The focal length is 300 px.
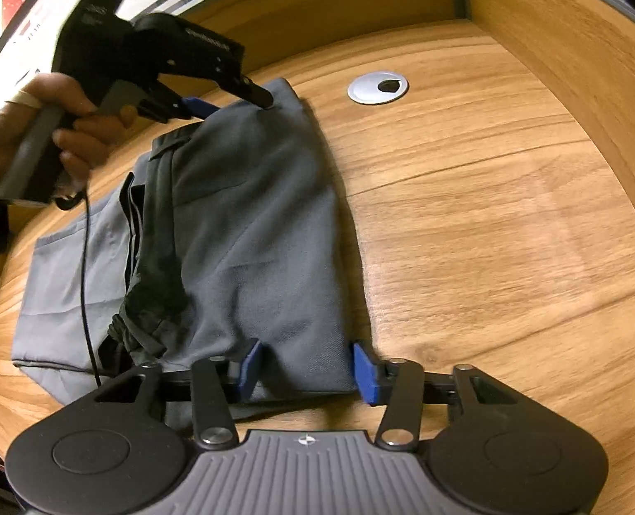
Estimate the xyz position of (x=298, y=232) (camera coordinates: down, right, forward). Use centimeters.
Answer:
(-1.4, -1.1, 16.8)

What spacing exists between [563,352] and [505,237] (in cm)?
7.5

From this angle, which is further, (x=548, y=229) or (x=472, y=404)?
(x=548, y=229)

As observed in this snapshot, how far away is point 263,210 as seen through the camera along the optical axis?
17.4 cm

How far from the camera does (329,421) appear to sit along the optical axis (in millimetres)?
133

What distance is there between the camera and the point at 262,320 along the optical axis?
152mm

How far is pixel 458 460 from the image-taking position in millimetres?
44

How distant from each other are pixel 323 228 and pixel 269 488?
13.5cm

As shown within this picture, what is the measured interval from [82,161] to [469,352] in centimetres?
25.1

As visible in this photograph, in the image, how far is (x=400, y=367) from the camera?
0.301 ft

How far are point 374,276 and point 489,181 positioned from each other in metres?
0.100

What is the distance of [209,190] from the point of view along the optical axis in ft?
0.680

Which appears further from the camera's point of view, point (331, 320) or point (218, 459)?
point (331, 320)

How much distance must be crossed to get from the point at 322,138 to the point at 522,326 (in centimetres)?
19.9

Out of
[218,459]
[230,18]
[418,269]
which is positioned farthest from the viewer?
[230,18]

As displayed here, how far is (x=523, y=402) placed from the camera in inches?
2.37

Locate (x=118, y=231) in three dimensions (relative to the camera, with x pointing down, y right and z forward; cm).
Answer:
(-2.7, -19.0, 25.0)

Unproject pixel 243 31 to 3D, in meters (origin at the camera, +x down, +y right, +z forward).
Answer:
(-0.273, -0.086, 0.289)

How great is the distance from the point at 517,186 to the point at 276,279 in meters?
0.160

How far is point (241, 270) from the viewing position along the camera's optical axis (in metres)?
0.165

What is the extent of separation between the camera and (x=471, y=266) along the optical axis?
0.159 metres

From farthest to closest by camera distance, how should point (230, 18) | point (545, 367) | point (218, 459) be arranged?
point (230, 18) > point (545, 367) > point (218, 459)
